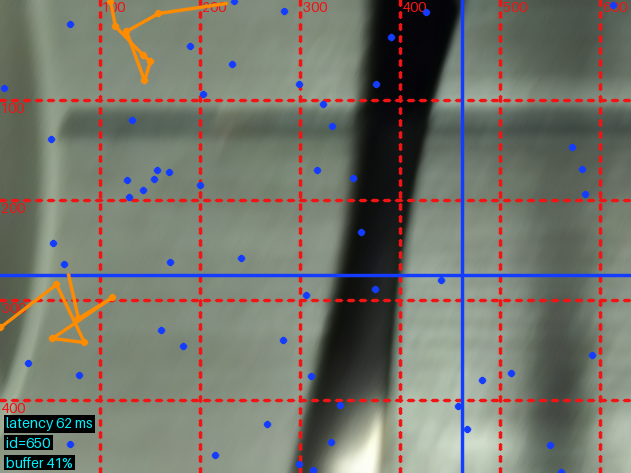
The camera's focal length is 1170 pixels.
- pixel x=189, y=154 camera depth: 7.9 inches
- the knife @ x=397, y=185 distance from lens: 7.9 inches
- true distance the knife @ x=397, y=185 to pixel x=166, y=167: 1.6 inches
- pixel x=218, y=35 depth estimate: 7.7 inches
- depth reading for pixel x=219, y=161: 8.0 inches
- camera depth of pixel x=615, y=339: 8.5 inches
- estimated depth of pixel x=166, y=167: 8.0 inches
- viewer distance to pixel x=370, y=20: 7.6 inches
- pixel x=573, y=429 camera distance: 8.8 inches
